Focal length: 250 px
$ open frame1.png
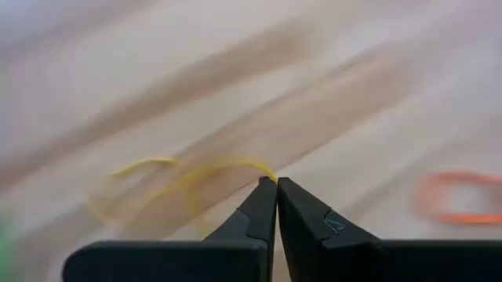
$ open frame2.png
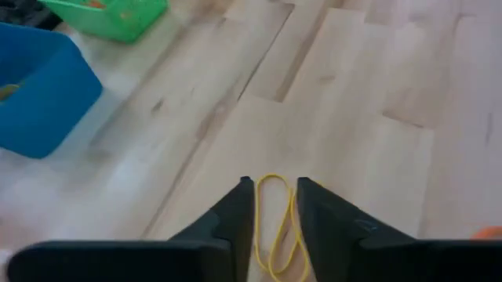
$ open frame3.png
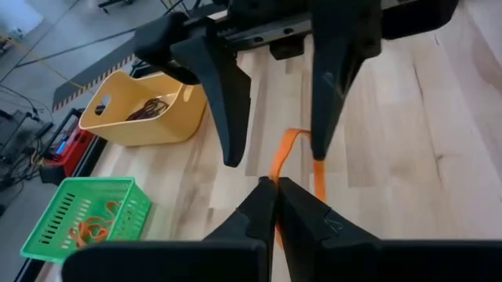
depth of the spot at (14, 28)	445 centimetres
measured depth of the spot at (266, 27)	15 centimetres
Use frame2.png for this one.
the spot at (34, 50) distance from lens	31 centimetres
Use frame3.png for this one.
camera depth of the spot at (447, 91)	30 centimetres
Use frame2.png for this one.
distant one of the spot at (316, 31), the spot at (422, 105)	the spot at (316, 31)
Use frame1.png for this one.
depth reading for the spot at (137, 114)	15 centimetres
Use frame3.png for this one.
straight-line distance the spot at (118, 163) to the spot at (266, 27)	40 centimetres
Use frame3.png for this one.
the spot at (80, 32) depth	378 centimetres
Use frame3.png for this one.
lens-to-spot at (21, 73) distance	373 centimetres
